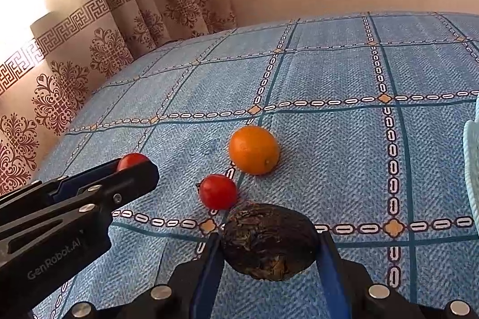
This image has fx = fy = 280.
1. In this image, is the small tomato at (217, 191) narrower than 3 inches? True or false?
True
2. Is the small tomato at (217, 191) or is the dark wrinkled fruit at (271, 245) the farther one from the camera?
The small tomato
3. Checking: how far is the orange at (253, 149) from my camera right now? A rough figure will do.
20 centimetres
